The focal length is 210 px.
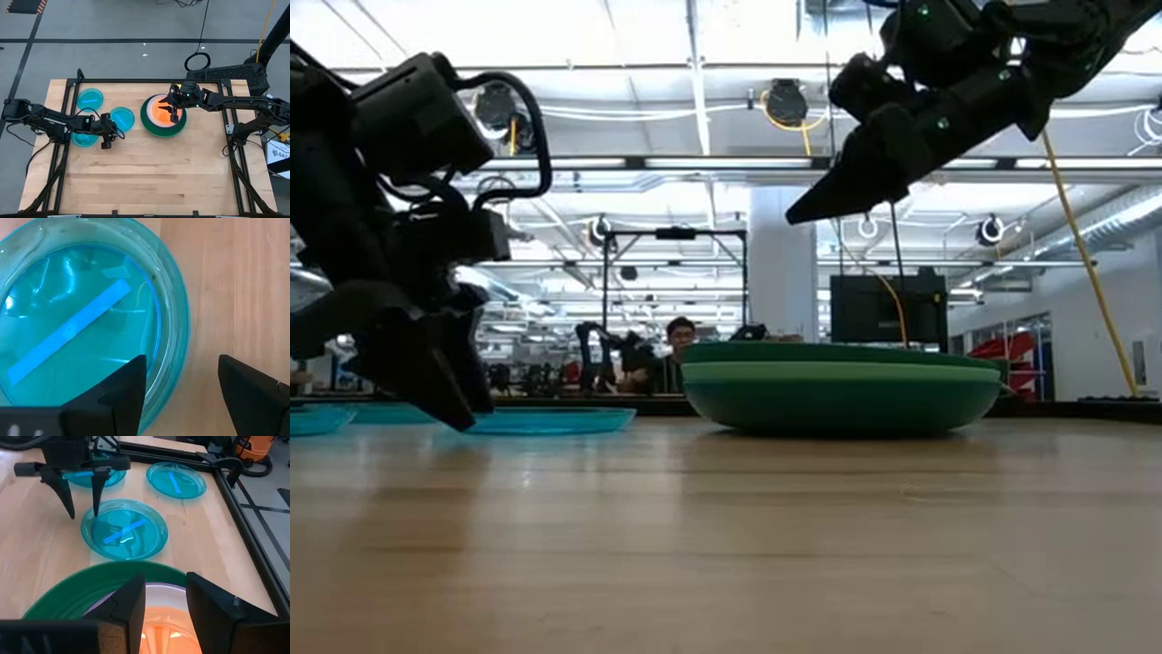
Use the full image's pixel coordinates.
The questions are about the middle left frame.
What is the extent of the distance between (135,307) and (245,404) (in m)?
0.077

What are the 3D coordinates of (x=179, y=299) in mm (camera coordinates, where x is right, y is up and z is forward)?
(20, 16, 118)

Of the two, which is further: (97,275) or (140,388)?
(97,275)

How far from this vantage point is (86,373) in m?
0.122

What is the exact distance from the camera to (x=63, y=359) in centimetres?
12.7

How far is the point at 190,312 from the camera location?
116mm

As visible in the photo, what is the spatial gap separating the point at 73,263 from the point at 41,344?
0.056m

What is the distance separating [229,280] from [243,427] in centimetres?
7.6

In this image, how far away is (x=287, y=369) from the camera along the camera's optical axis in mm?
96

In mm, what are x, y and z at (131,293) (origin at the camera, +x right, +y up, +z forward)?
(-8, 20, 126)

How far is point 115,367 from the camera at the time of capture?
0.119 metres

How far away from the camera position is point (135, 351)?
11.7cm

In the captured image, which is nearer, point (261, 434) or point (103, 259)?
point (261, 434)

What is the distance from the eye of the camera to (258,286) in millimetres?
109

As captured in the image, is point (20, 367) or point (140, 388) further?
point (20, 367)

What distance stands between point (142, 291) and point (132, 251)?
27 millimetres

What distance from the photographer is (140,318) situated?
12.1cm
